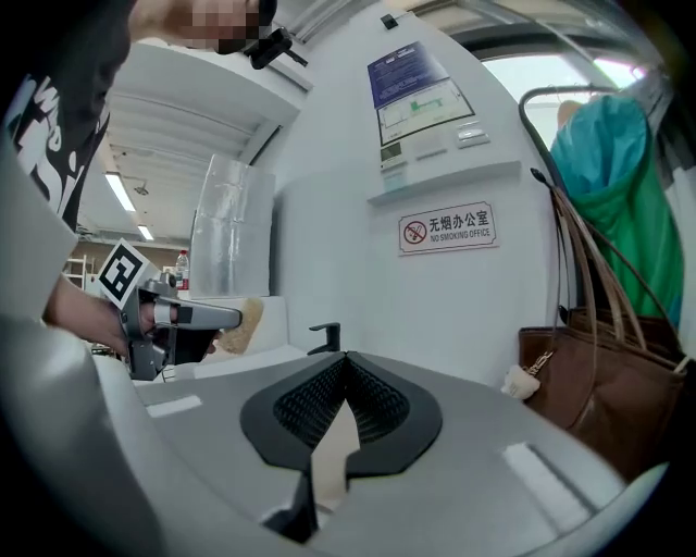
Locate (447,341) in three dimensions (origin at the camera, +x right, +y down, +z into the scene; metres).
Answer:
(0.242, 0.170, 0.355)

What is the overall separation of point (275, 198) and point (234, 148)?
1406mm

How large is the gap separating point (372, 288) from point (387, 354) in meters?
0.202

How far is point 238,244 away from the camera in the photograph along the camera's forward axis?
669 millimetres

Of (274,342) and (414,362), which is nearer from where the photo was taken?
(414,362)

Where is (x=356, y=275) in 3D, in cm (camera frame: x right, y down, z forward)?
(2.2, 1.2, 53.9)

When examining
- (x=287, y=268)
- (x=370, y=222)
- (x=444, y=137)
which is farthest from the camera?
(x=287, y=268)

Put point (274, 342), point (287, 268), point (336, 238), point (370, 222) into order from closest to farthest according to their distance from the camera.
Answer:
1. point (370, 222)
2. point (336, 238)
3. point (274, 342)
4. point (287, 268)

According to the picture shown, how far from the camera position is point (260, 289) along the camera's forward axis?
2.428 feet

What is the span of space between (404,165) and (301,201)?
0.523m

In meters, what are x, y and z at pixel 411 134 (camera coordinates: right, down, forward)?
(0.183, -0.406, 0.385)

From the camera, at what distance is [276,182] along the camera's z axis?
0.971m

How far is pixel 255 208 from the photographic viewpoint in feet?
2.400

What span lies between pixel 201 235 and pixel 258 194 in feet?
1.158

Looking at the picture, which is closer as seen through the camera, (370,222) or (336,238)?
(370,222)

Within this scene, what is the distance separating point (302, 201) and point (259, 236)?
0.276 metres

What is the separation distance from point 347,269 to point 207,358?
62.4cm

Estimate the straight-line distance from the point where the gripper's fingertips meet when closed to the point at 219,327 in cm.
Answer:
16.0

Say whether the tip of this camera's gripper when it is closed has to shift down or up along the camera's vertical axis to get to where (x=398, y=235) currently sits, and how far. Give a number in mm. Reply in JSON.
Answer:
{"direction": "up", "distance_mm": 158}

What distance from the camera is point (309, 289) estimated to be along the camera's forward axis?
67.7 cm

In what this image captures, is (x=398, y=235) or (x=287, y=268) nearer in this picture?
(x=398, y=235)

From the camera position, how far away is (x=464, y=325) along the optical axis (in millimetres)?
333

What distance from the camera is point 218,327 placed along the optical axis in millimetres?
161

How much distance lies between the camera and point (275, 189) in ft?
3.159

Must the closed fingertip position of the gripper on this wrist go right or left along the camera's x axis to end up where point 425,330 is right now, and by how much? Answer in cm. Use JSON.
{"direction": "right", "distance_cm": 20.5}

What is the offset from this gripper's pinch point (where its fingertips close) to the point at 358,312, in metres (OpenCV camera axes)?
(0.036, 0.079, 0.419)

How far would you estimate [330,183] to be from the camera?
0.638m
